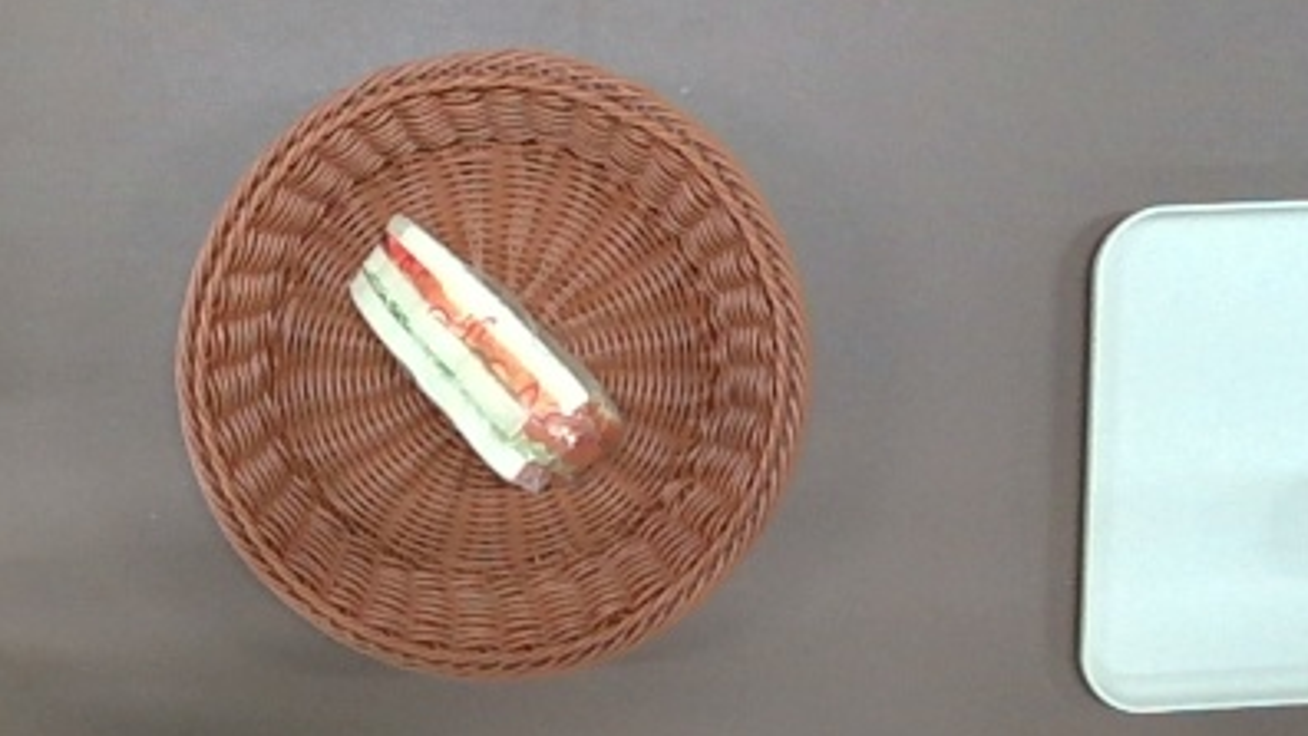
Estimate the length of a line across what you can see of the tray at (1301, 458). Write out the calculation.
Physical span ≈ 26.1 cm
Endpoints: (1301, 202), (1301, 704)
Span in pixels = 704 − 202 = 502 px
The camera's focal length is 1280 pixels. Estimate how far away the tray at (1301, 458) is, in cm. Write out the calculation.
Depth = focal length × physical span / span in pixels = 1280 × 26.1 / 502 = 66.5 cm
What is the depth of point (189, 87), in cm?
60.9
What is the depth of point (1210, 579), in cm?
65.8
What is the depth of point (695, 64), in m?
0.615
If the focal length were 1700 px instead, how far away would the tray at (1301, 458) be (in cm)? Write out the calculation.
Depth = focal length × physical span / span in pixels = 1700 × 26.1 / 502 = 88.4 cm
